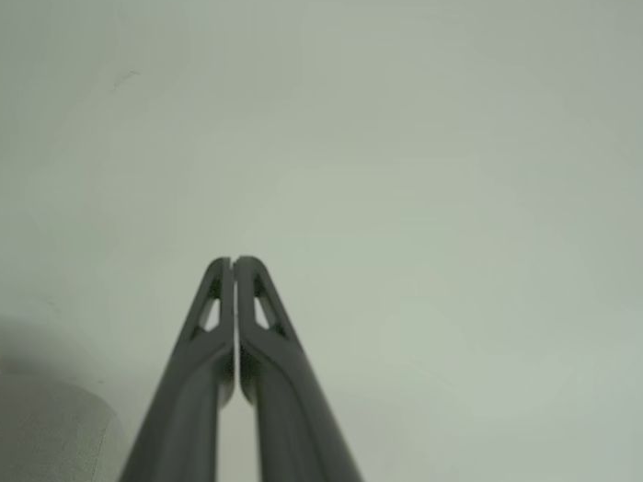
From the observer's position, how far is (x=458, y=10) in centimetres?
42.4

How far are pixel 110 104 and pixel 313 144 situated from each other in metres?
0.21

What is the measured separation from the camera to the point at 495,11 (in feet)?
1.41

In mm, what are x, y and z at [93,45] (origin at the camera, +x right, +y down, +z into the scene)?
(-209, -183, 381)

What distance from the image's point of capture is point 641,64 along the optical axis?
478 mm

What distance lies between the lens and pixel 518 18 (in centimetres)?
43.6

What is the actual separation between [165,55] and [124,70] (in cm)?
4.2

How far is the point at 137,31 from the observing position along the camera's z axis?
0.38 metres

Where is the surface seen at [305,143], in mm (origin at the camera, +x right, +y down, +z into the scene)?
(-17, -101, 470)

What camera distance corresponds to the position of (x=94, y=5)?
364 mm

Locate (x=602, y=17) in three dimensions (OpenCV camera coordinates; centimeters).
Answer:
(24.7, -20.0, 44.7)

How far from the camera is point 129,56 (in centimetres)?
39.3

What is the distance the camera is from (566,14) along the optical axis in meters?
0.44

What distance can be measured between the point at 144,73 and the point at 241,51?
9.4 centimetres

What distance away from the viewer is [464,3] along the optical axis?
1.380 ft

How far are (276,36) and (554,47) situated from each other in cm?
25.5
